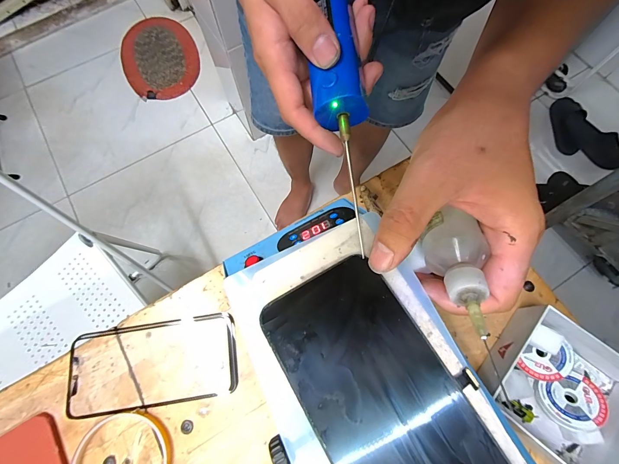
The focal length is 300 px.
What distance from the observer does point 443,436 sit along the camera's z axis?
15.2 centimetres

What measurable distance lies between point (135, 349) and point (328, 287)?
233 millimetres

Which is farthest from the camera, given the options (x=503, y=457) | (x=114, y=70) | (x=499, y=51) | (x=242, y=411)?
(x=114, y=70)

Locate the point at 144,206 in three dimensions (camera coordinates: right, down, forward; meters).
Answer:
(-0.595, -0.092, 1.099)

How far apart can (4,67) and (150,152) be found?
2.382 ft

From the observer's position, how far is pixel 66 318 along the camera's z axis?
1.929 feet

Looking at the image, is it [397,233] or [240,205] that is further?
[240,205]

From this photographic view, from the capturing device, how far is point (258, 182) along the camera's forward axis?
1.146 metres

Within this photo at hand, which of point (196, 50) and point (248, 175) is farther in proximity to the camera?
point (196, 50)

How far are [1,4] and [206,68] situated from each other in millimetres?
791

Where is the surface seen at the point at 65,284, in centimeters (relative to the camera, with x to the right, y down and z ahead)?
(-48.8, 10.5, 60.9)

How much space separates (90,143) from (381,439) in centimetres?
141.7

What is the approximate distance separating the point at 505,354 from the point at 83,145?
1447 mm

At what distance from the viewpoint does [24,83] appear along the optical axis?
123.3 cm

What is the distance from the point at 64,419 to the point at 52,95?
145.0cm

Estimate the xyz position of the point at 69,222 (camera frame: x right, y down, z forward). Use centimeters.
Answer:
(-41.8, -1.7, 52.8)

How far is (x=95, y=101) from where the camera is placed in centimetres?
122.8

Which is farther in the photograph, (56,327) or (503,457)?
(56,327)

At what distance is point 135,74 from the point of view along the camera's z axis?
1265 mm

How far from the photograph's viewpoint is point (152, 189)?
1119mm

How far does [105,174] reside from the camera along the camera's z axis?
1124mm

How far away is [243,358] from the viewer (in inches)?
11.66

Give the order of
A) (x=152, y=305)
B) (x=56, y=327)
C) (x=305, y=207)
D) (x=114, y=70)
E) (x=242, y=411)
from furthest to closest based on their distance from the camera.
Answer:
(x=114, y=70) → (x=305, y=207) → (x=56, y=327) → (x=152, y=305) → (x=242, y=411)
